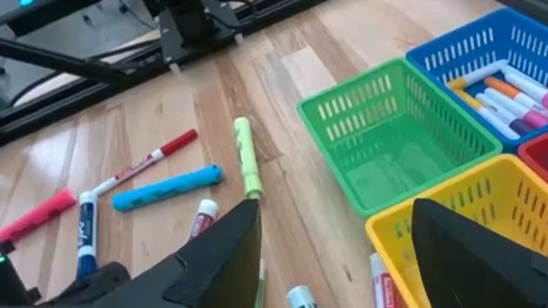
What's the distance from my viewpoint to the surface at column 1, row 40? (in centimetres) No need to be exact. ~59 cm
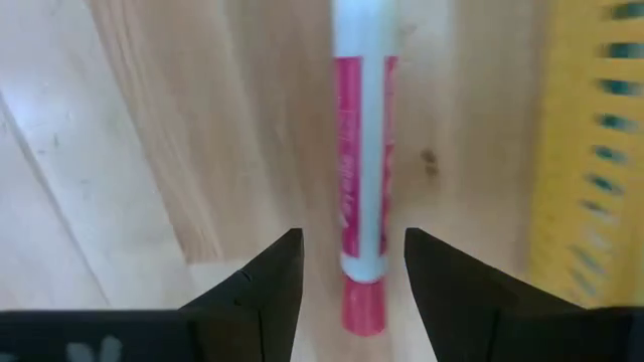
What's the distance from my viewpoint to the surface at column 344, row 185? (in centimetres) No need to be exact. ~11 cm
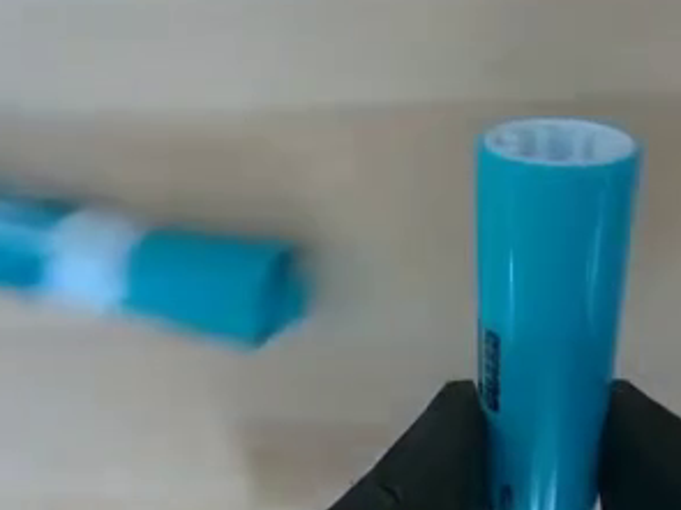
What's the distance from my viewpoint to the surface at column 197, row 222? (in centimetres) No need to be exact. ~14 cm
